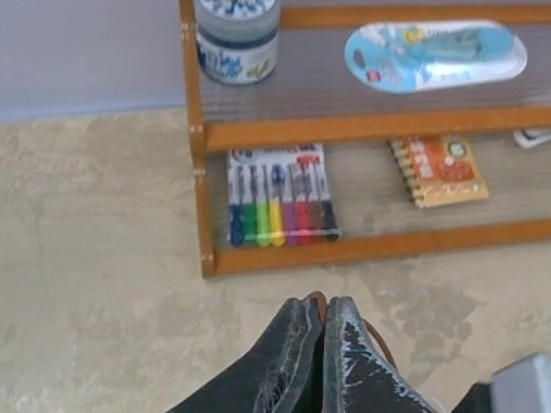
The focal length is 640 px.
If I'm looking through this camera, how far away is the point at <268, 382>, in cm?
Depth: 9.2 cm.
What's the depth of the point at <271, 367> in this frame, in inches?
Depth: 3.9 in.
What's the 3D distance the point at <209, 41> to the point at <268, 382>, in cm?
Just about 43.2 cm.
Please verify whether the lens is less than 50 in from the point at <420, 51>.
Yes
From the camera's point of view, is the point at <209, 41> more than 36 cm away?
Yes
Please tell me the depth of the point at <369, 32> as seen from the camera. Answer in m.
Its depth is about 0.562 m.
